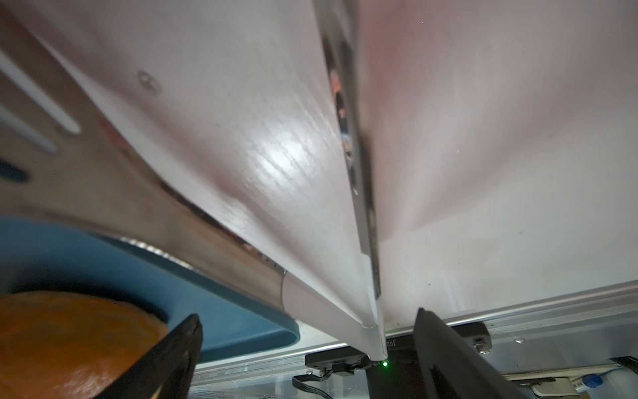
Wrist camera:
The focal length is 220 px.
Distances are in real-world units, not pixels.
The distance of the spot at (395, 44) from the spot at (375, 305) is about 16.1 centimeters.
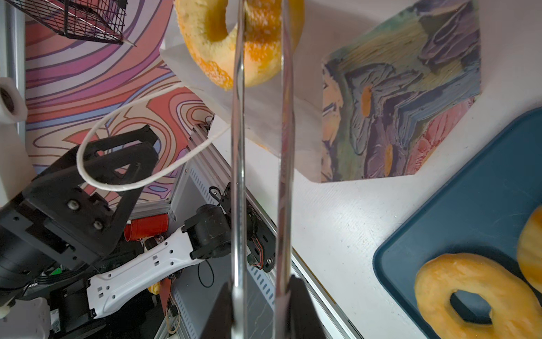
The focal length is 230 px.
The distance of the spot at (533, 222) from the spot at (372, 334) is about 24.8 centimeters.
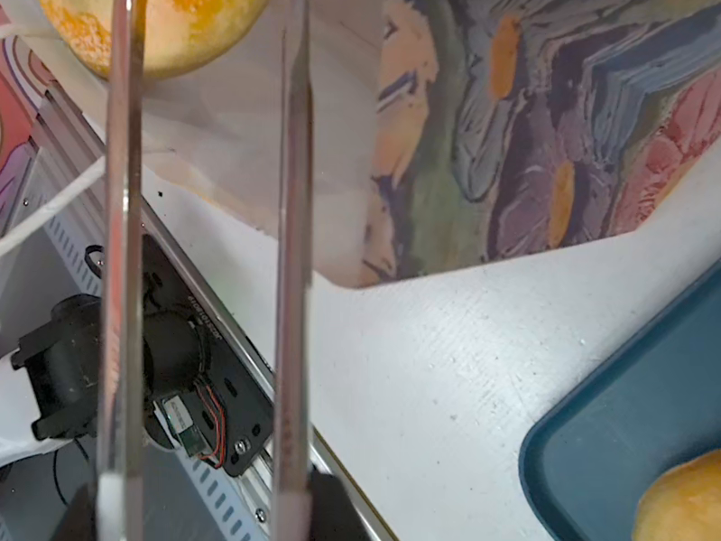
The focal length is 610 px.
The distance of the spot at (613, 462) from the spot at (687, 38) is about 22.2 centimeters.
